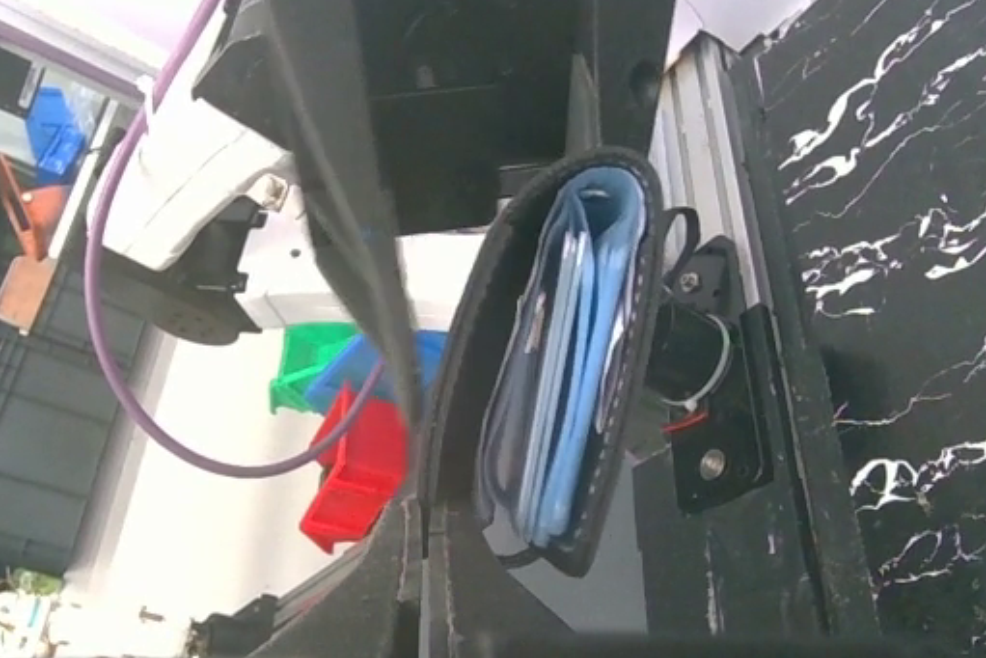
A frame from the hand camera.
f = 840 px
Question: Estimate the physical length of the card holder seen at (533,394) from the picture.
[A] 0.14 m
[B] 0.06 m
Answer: B

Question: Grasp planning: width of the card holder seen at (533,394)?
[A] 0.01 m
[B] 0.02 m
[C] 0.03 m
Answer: C

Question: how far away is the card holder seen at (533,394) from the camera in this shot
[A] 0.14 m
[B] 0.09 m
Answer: A

